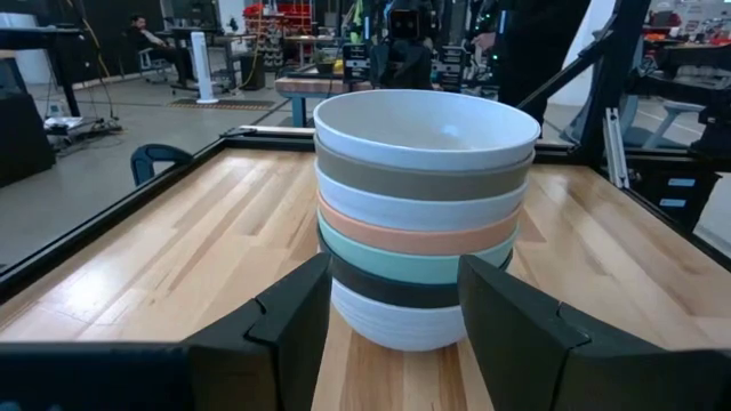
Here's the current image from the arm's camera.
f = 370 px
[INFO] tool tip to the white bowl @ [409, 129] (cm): 22.8
